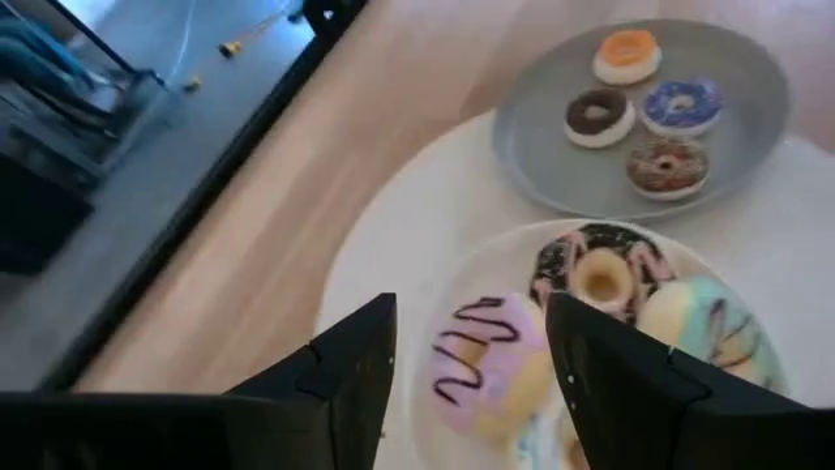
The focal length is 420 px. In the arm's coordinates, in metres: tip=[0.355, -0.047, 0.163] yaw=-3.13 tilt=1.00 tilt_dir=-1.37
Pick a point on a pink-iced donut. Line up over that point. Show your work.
Pink-iced donut: pixel (491, 372)
Where the gripper would land: (514, 417)
Offset right in the image ≈ -0.009 m
Offset up in the image ≈ 0.020 m
Image right, in the arm's axes = (cos(yaw), sin(yaw)) = (cos(-3.13), sin(-3.13)) = (-1.000, -0.012)
Image up, in the arm's axes = (-sin(yaw), cos(yaw)) = (0.012, -1.000)
Move = offset right × image right + offset up × image up = -0.009 × (-1.000, -0.012) + 0.020 × (0.012, -1.000) = (0.009, -0.020) m
New position = tip + move = (0.355, -0.047) + (0.009, -0.020) = (0.364, -0.067) m
Distance to move = √(0.009² + (-0.020)²) = 0.022 m
Lined up to begin with (within 0.02 m)? 0.022 ≥ 0.02, so no
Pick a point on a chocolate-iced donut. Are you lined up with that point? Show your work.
Chocolate-iced donut: pixel (602, 111)
Where the gripper would land: (514, 417)
Offset right in the image ≈ 0.091 m
Offset up in the image ≈ 0.214 m
Image right, in the arm's axes = (cos(yaw), sin(yaw)) = (cos(-3.13), sin(-3.13)) = (-1.000, -0.012)
Image up, in the arm's axes = (-sin(yaw), cos(yaw)) = (0.012, -1.000)
Move = offset right × image right + offset up × image up = 0.091 × (-1.000, -0.012) + 0.214 × (0.012, -1.000) = (-0.088, -0.215) m
New position = tip + move = (0.355, -0.047) + (-0.088, -0.215) = (0.267, -0.262) m
Distance to move = √((-0.088)² + (-0.215)²) = 0.232 m
Lined up (within 0.02 m)? 0.232 ≥ 0.02, so no
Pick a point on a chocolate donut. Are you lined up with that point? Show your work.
Chocolate donut: pixel (668, 165)
Where the gripper would land: (514, 417)
Offset right in the image ≈ 0.119 m
Offset up in the image ≈ 0.152 m
Image right, in the arm's axes = (cos(yaw), sin(yaw)) = (cos(-3.13), sin(-3.13)) = (-1.000, -0.012)
Image up, in the arm's axes = (-sin(yaw), cos(yaw)) = (0.012, -1.000)
Move = offset right × image right + offset up × image up = 0.119 × (-1.000, -0.012) + 0.152 × (0.012, -1.000) = (-0.117, -0.153) m
New position = tip + move = (0.355, -0.047) + (-0.117, -0.153) = (0.238, -0.200) m
Distance to move = √((-0.117)² + (-0.153)²) = 0.193 m
Lined up (within 0.02 m)? 0.193 ≥ 0.02, so no
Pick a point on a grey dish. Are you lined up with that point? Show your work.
Grey dish: pixel (569, 175)
Where the gripper would land: (514, 417)
Offset right in the image ≈ 0.059 m
Offset up in the image ≈ 0.176 m
Image right, in the arm's axes = (cos(yaw), sin(yaw)) = (cos(-3.13), sin(-3.13)) = (-1.000, -0.012)
Image up, in the arm's axes = (-sin(yaw), cos(yaw)) = (0.012, -1.000)
Move = offset right × image right + offset up × image up = 0.059 × (-1.000, -0.012) + 0.176 × (0.012, -1.000) = (-0.057, -0.177) m
New position = tip + move = (0.355, -0.047) + (-0.057, -0.177) = (0.298, -0.224) m
Distance to move = √((-0.057)² + (-0.177)²) = 0.186 m
Lined up (within 0.02 m)? 0.186 ≥ 0.02, so no
